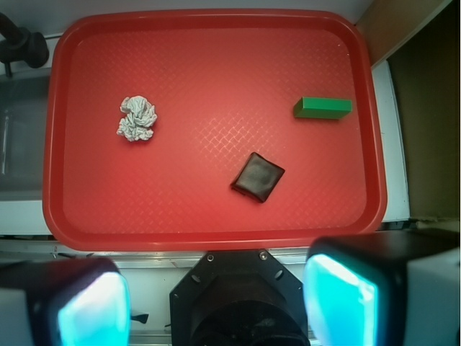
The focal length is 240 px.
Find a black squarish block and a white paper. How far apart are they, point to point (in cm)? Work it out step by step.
Black squarish block: at (258, 176), depth: about 27.4 cm
White paper: at (137, 118), depth: about 27.0 cm
Gap across the image: about 15.3 cm
Depth gap = 27.4 - 27.0 = 0.4 cm
Distance = sqrt(gap across the image^2 + depth gap^2) = sqrt(15.3^2 + 0.4^2) = 15.3 cm
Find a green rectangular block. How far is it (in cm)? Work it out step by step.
Location: (323, 108)
Edges: (294, 107), (352, 109)
Size in the image = sqrt((352 - 294)^2 + (109 - 107)^2) = 58 px
Real size: about 7.2 cm
Distance from the camera = focal length * real size / size in the image = 240 * 7.2 / 58 = 29.8 cm
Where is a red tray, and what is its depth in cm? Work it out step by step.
Location: (217, 234)
Edges: (46, 133), (378, 126)
Size in the image = sqrt((378 - 46)^2 + (133 - 126)^2) = 332 px
Real size: about 41.5 cm
Distance from the camera = focal length * real size / size in the image = 240 * 41.5 / 332 = 30.0 cm
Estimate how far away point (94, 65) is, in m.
0.297
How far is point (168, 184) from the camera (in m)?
0.288
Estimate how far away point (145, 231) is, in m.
0.283
